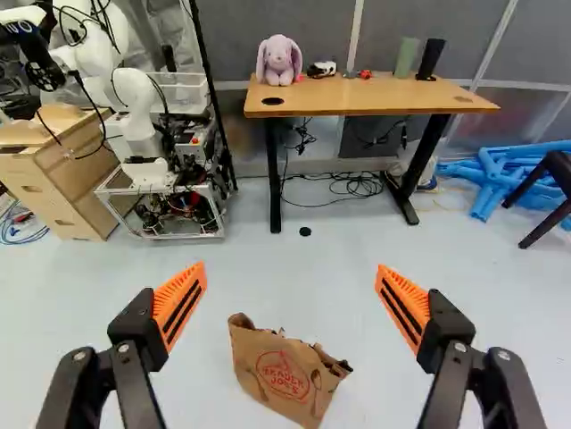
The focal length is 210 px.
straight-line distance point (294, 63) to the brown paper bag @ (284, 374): 1.266 m.
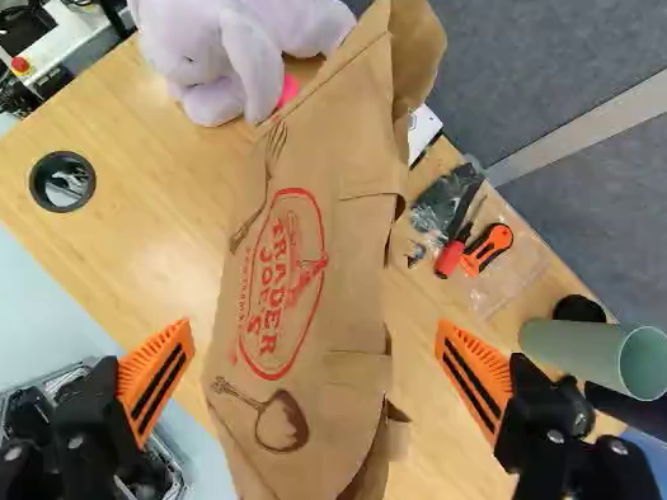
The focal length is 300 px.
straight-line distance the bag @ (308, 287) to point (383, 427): 0.113 m.
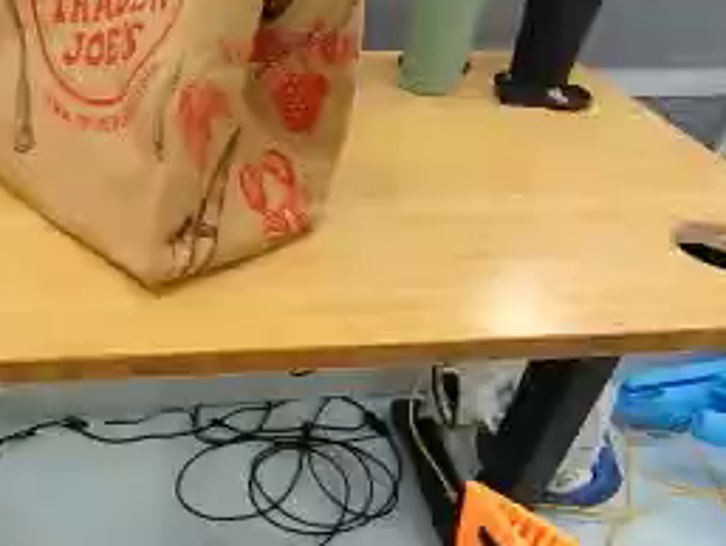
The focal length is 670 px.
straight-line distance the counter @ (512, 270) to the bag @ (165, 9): 0.327 m.
